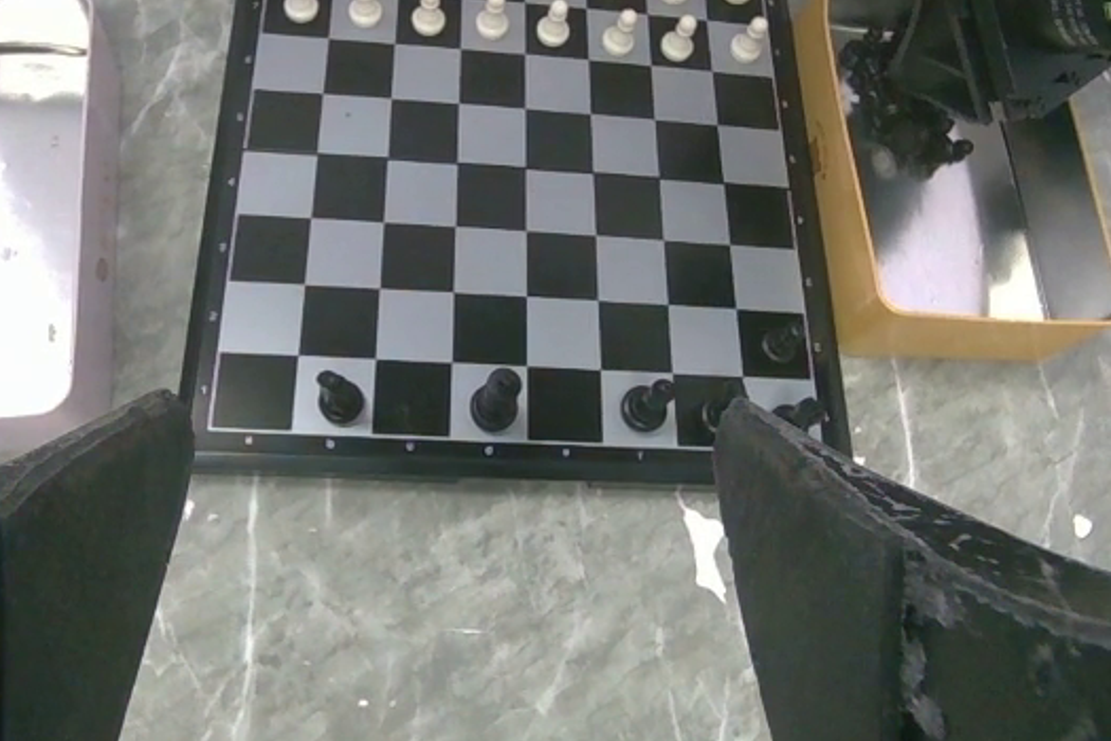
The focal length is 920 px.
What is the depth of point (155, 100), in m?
0.430
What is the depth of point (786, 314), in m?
0.410
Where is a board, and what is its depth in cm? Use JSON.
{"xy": [489, 212], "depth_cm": 41.0}
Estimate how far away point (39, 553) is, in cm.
10.0
